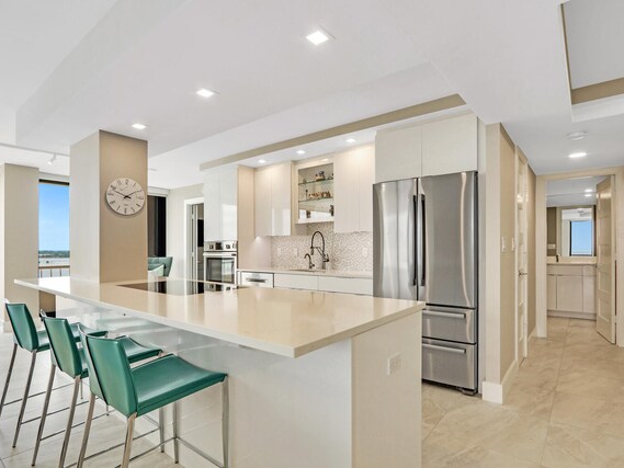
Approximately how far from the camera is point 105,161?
3.16 m

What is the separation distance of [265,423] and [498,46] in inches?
80.7

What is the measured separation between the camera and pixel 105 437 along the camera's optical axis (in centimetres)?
242

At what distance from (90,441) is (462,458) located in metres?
2.34

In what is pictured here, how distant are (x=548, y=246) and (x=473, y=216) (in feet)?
18.1

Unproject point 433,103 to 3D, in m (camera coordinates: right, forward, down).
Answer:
(1.04, 3.13, -1.11)

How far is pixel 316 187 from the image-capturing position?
468cm

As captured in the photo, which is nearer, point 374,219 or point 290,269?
point 374,219

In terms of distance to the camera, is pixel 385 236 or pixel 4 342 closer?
pixel 385 236

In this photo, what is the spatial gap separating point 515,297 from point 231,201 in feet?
11.8

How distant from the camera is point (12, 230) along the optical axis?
532cm

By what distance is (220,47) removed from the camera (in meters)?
1.80

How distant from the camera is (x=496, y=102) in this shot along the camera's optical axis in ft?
8.16

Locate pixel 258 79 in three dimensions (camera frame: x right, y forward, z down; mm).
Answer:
(-319, 2174, -918)

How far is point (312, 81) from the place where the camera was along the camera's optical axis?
7.21ft

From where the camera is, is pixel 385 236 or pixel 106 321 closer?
pixel 106 321

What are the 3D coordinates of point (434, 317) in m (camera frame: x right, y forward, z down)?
(1.06, 3.17, 0.72)

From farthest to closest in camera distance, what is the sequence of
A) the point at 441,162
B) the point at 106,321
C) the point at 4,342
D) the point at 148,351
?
the point at 4,342 → the point at 441,162 → the point at 106,321 → the point at 148,351

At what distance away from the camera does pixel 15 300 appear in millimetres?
5310

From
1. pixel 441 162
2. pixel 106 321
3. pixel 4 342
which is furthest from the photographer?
pixel 4 342

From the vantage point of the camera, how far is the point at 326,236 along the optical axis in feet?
15.9

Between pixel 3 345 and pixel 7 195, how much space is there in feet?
7.06

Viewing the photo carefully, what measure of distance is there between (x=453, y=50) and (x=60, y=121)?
2.84 m
